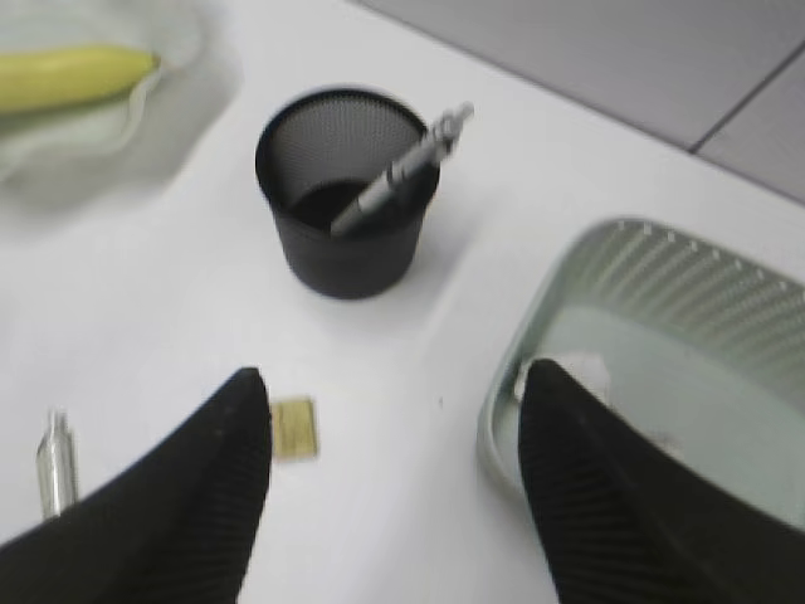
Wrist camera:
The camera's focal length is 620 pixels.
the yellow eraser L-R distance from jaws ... Left by 2.0 inches.
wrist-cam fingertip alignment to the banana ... Left by 7.1 inches, up by 1.2 inches.
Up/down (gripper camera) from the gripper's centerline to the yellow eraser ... Down.
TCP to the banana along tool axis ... 11.3 inches.
